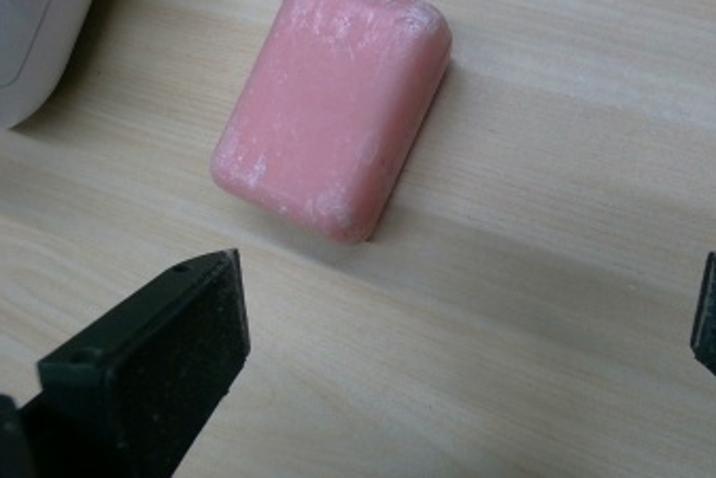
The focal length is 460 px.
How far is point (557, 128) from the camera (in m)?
0.150
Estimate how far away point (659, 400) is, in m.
0.135
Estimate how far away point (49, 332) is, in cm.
18.2
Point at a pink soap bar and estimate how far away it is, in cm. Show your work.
Position in the image: (351, 60)
Edges: (255, 66), (413, 135)
Apparent span = sqrt((413 - 255)^2 + (135 - 66)^2) = 172 px
Actual span: about 5.3 cm
Distance = focal length * actual span / apparent span = 460 * 5.3 / 172 = 14.2 cm
